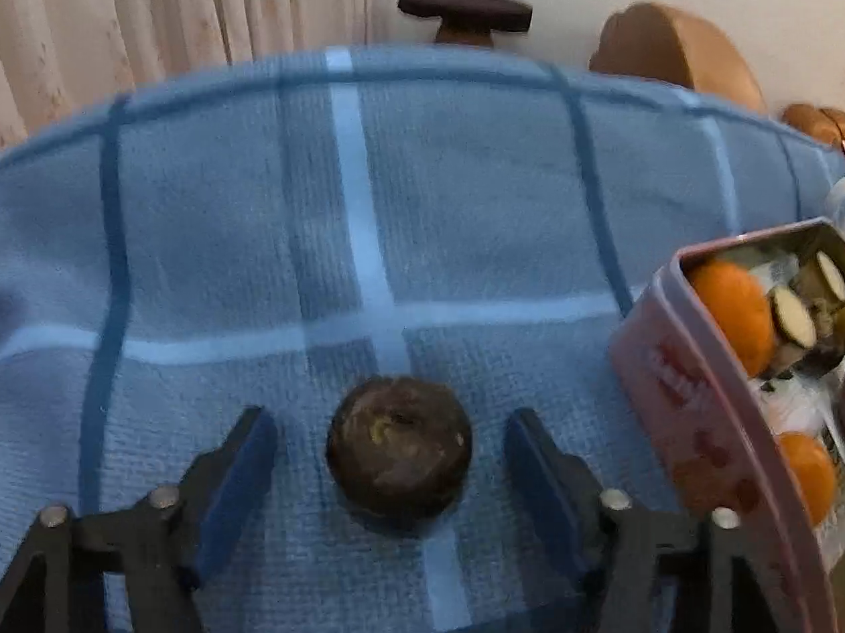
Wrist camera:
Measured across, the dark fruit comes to 0.039 m.
